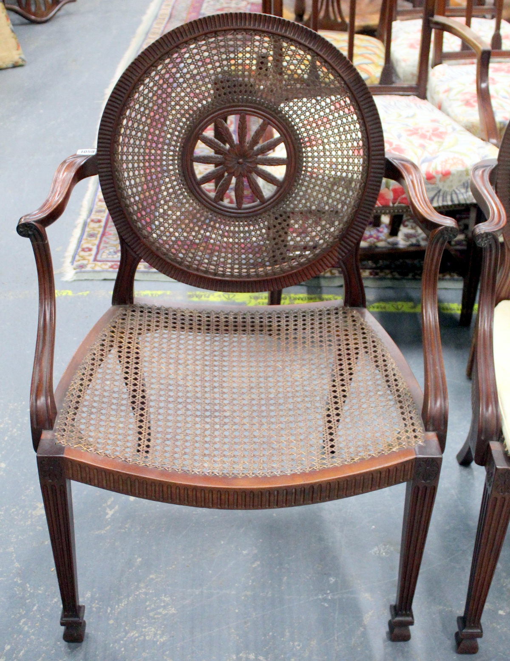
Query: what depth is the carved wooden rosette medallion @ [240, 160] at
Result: ~5.4 ft
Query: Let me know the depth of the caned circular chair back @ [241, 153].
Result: ~5.4 ft
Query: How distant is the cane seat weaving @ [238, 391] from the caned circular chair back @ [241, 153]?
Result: ~1.3 ft
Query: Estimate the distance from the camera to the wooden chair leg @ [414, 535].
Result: ~5.0 ft
